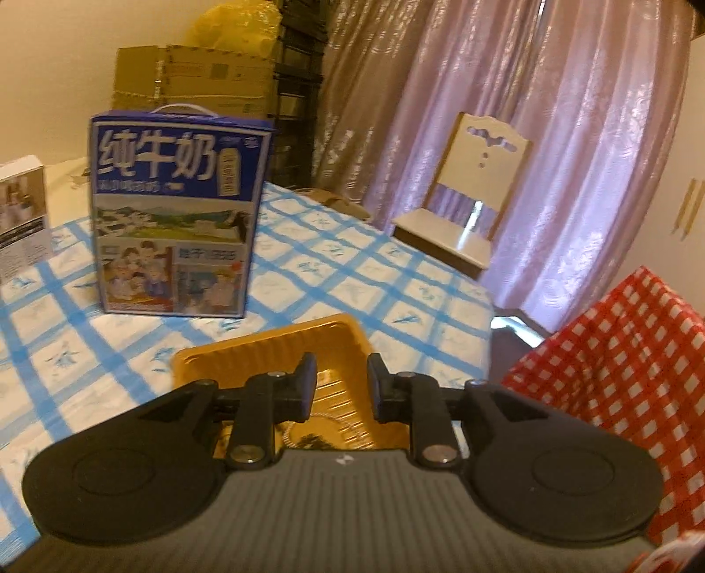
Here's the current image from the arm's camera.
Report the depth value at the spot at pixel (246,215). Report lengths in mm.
390 millimetres
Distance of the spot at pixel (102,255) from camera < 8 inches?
No
